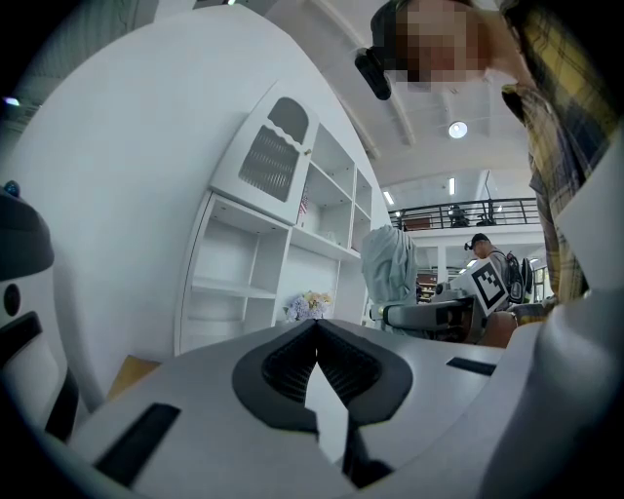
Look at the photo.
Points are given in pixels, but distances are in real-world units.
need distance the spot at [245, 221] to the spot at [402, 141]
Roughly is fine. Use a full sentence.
Between the spot at [245, 221] and the spot at [402, 141], the distance is 22 ft.
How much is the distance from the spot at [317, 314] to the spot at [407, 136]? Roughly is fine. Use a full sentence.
The real-world distance between the spot at [317, 314] and the spot at [407, 136] is approximately 22 ft.
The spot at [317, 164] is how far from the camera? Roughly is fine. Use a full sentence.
From where the picture was taken, the spot at [317, 164] is about 3 ft away.
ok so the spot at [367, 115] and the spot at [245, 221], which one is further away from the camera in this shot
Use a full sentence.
Comparing the spot at [245, 221] and the spot at [367, 115], the more distant object is the spot at [367, 115].
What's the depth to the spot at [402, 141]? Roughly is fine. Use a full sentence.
The picture puts the spot at [402, 141] at a depth of 14 ft.
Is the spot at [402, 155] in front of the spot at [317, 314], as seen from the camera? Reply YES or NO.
NO
